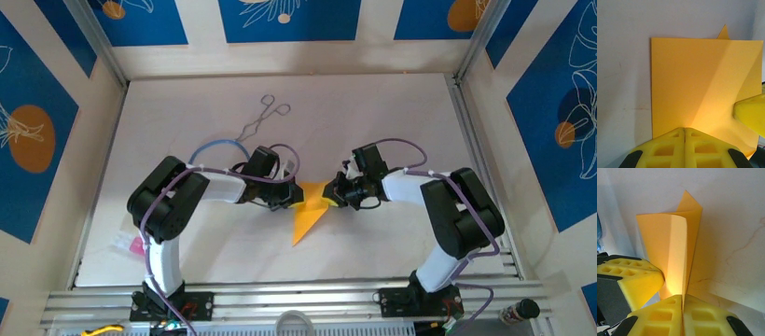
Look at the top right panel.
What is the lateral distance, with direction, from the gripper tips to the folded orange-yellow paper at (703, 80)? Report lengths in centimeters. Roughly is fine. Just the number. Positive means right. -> +1
